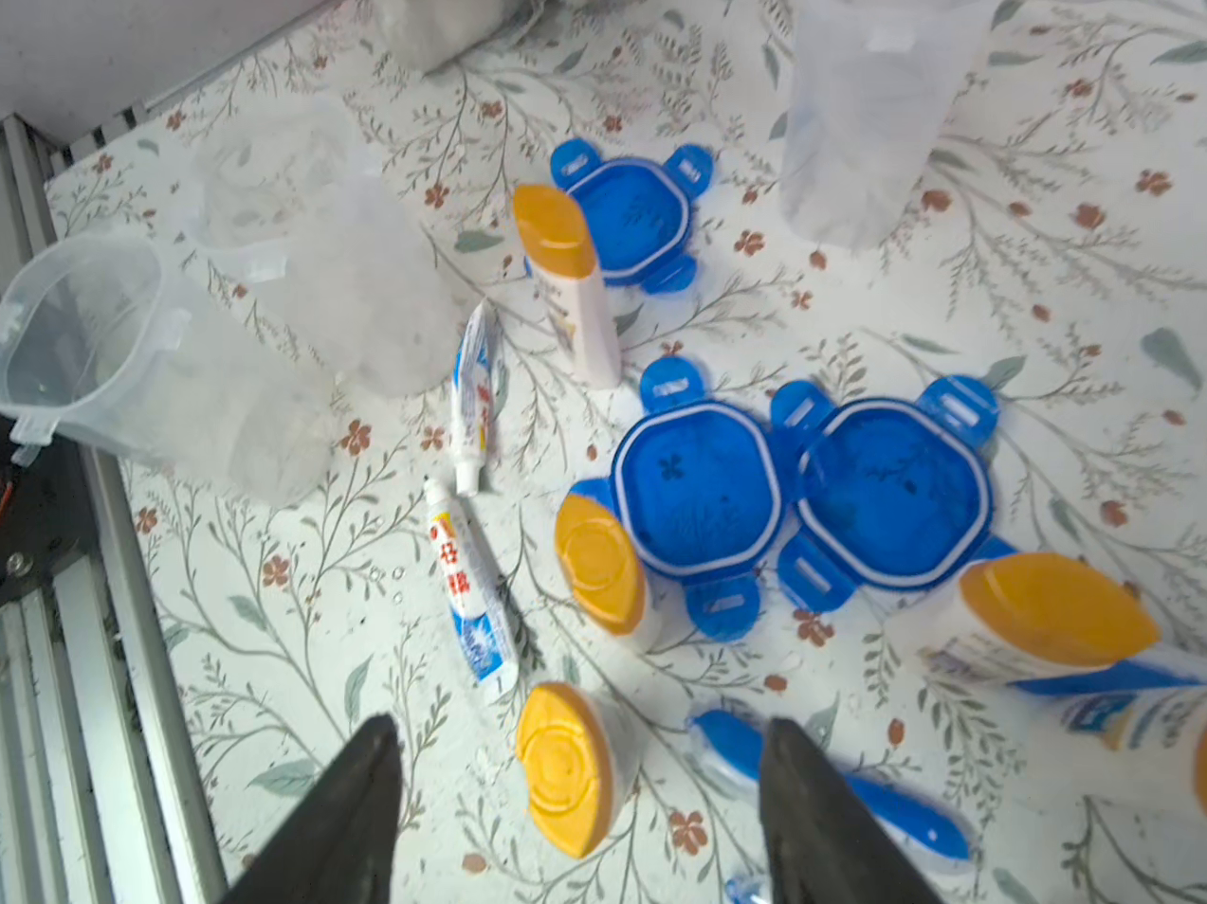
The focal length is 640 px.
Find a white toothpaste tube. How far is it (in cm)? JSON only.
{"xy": [469, 579], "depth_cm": 30.6}
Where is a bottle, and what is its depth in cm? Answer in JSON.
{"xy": [552, 224], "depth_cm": 25.2}
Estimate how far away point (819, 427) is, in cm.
31.4
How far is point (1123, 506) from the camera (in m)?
0.284
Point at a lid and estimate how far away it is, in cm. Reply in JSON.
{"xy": [564, 752], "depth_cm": 17.6}
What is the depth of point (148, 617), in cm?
34.9
